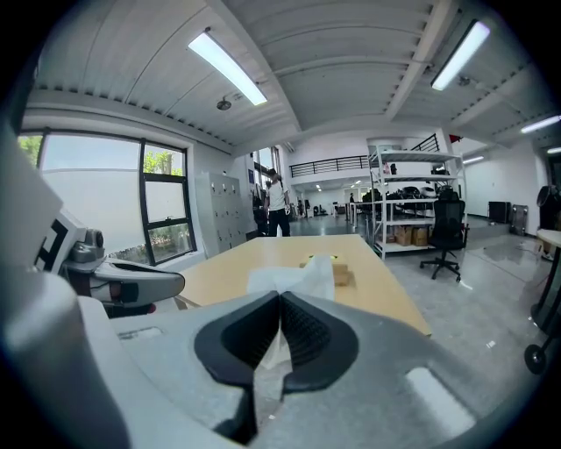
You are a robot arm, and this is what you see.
**Question:** Distance from camera: which is greater, point <256, 202> or the box @ <342, 276>?
**Answer:** Point <256, 202> is farther.

**Question:** Find how much deeper point <259, 194> is than point <236, 231> in this image. No need to be exact.
**Answer:** I'd say 0.7 metres.

**Question:** Estimate the distance that separates point <393, 174> and the box @ <342, 276>. No need to be exact.
**Answer:** Looks like 2.3 metres.

**Question:** point <186, 255> or point <289, 146> nearer to camera
**Answer:** Closer: point <186, 255>

**Question:** Point <259, 194> from point <289, 146>, distance? No need to be exact.
**Answer:** My estimate is 3.1 metres.

